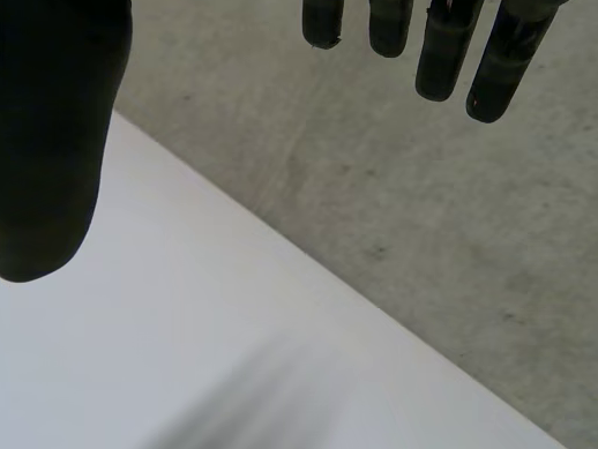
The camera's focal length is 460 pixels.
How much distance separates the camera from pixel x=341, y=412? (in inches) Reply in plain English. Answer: Relative to the camera, pixel x=341, y=412 sits at a depth of 18.1 inches.
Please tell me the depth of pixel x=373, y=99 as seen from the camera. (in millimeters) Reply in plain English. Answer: The camera sees pixel x=373, y=99 at a depth of 659 millimeters.
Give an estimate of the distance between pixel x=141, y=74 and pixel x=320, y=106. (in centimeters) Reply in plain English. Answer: A string stretched from pixel x=141, y=74 to pixel x=320, y=106 would measure 35.2 centimeters.
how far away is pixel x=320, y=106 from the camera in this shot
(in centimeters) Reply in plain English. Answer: Pixel x=320, y=106 appears at a camera distance of 69.3 centimeters.
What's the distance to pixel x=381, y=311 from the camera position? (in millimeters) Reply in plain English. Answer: The camera is separated from pixel x=381, y=311 by 703 millimeters.
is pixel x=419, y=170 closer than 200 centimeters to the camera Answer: yes
